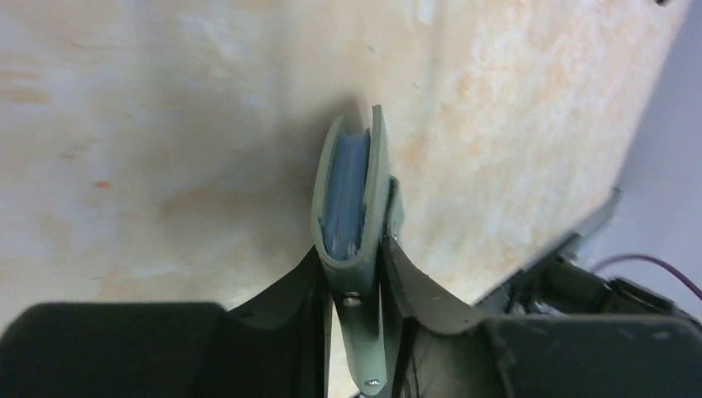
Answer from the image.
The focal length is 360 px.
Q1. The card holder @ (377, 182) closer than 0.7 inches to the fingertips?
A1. no

